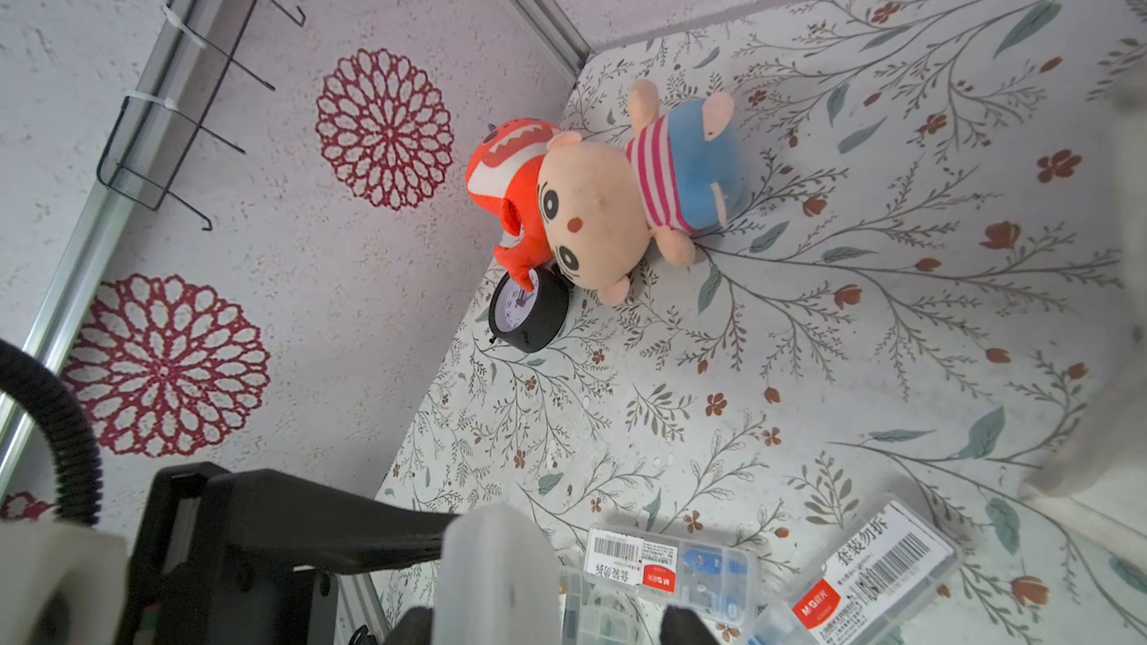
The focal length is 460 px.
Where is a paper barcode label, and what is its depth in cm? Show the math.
Pixel: (893, 553)
Edges: (807, 628), (926, 525)
Apparent span = √((926 − 807)² + (628 − 525)²) = 157 px
Real span ≈ 7.7 cm
Distance = focal length × real span / apparent span = 460 × 7.7 / 157 = 22.6 cm
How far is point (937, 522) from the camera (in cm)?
23.4
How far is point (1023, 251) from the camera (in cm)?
24.1
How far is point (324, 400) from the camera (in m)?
0.65
